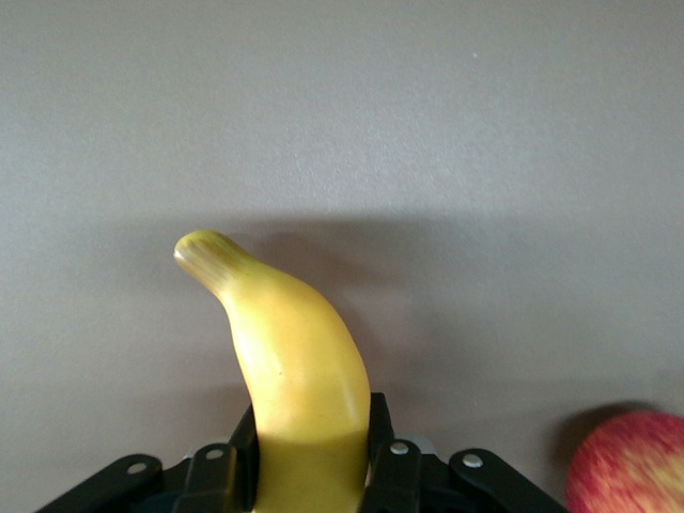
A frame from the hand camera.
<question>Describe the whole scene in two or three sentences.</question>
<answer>A yellow banana stands between the black jaws of a gripper at the bottom of the view. Part of a red and yellow apple shows in the lower right corner. The background is a plain grey surface with soft shadows on it.</answer>
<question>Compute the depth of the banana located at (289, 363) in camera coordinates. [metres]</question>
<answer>0.123</answer>
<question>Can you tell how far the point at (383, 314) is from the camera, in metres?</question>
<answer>0.167</answer>
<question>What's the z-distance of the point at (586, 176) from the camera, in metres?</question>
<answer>0.159</answer>
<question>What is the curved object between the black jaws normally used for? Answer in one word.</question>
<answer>Eating</answer>
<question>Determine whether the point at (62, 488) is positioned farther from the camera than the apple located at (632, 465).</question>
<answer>Yes</answer>
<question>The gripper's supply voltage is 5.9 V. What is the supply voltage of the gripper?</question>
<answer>5.9 V</answer>
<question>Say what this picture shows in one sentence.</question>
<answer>The picture shows a yellow banana between black gripper jaws, with part of a red and yellow apple to the right, against a plain grey surface.</answer>
